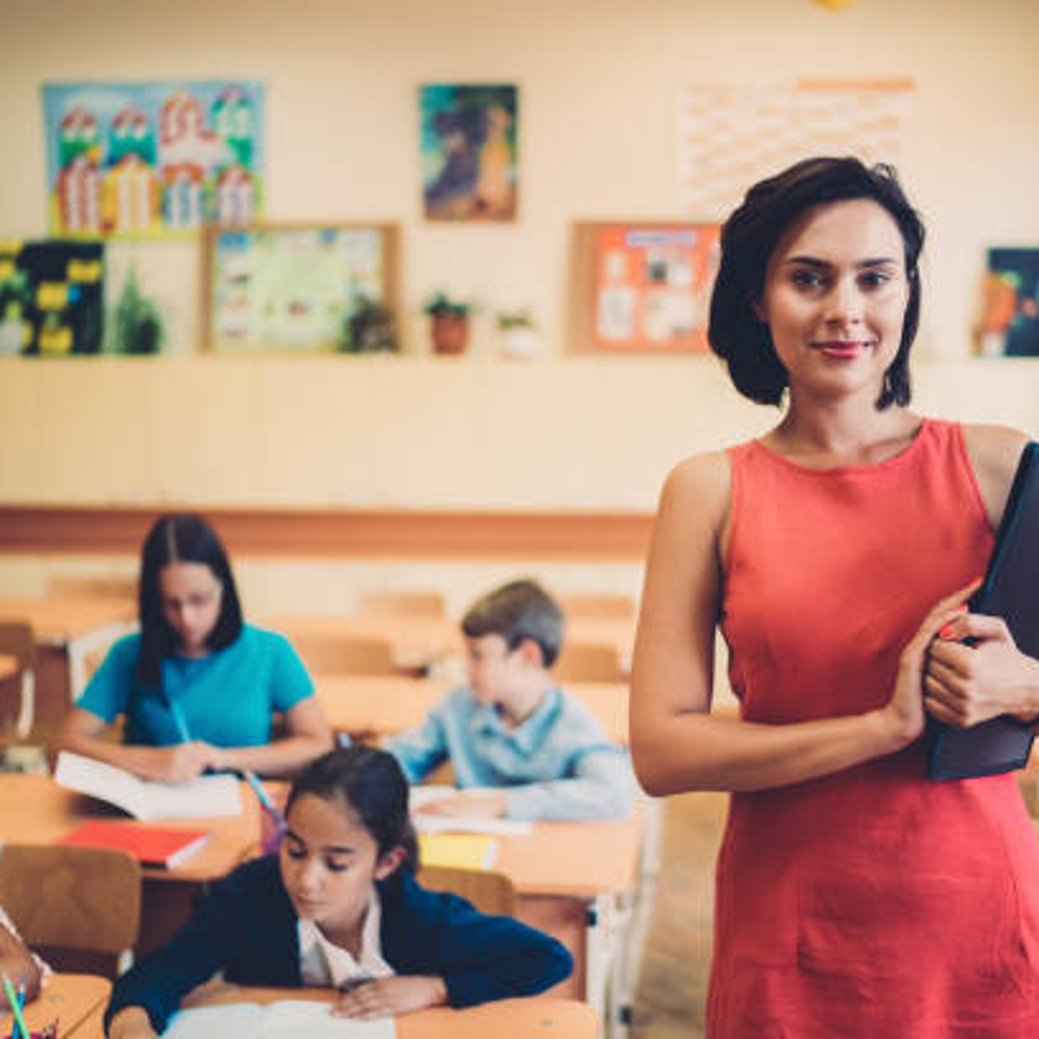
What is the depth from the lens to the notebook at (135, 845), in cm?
256.6
